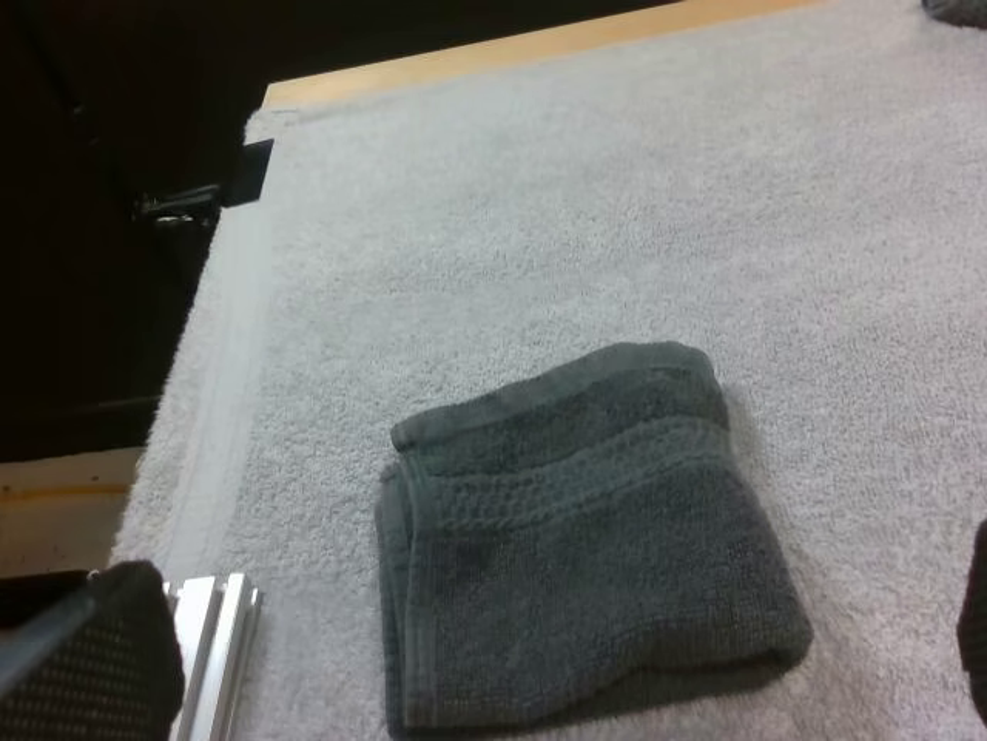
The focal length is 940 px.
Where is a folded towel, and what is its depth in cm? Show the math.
Pixel: (585, 542)
Opposite edges: (379, 584), (751, 489)
Span in pixels = sqrt((751 - 379)^2 + (584 - 489)^2) = 384 px
Real span: about 14.2 cm
Distance = focal length * real span / span in pixels = 940 * 14.2 / 384 = 34.8 cm
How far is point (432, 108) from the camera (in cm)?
62.0
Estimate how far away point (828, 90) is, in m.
0.536
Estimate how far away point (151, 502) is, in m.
0.425
